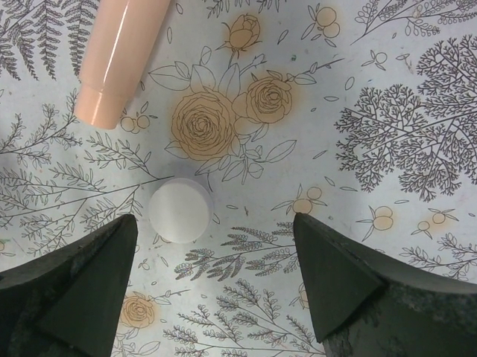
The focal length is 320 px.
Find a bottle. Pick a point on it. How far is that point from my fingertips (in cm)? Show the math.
Where the fingertips would meet: at (214, 221), depth ≈ 14.9 cm
Bottle: at (128, 21), depth ≈ 16.0 cm
Ahead = object depth - fingertip depth = 16.0 - 14.9 = 1.1 cm
Right of the fingertips ≈ -4.3 cm
Down from the fingertips ≈ -9.8 cm
Straight-line distance = sqrt(ahead^2 + right^2 + down^2) = sqrt(1.1^2 + (-4.3)^2 + (-9.8)^2) = 10.8 cm
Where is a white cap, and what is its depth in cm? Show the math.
Location: (181, 204)
Edge pixels: (158, 188), (203, 233)
Apparent span = sqrt((203 - 158)^2 + (233 - 188)^2) = 64 px
Real span ≈ 3.8 cm
Distance = focal length * real span / apparent span = 320 * 3.8 / 64 = 19.0 cm
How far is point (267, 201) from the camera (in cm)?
19.8
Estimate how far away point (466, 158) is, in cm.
17.5
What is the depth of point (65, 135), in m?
0.21
